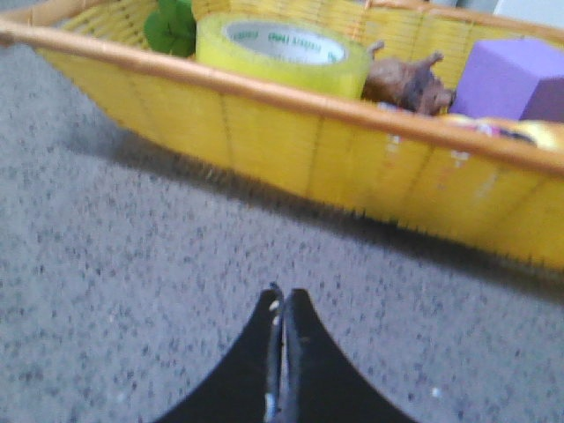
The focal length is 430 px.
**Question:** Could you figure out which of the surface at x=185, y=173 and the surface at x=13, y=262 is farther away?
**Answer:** the surface at x=185, y=173

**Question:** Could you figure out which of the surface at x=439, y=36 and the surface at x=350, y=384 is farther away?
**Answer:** the surface at x=439, y=36

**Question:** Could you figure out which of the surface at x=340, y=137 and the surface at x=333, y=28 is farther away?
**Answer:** the surface at x=333, y=28

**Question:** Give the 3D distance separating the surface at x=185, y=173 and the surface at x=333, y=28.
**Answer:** 24.6 cm

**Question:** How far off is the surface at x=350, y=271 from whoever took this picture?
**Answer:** 20.3 cm

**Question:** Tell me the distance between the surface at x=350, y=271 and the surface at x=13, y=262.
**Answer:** 14.4 cm

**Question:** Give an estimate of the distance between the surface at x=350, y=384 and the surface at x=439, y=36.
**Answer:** 39.1 cm

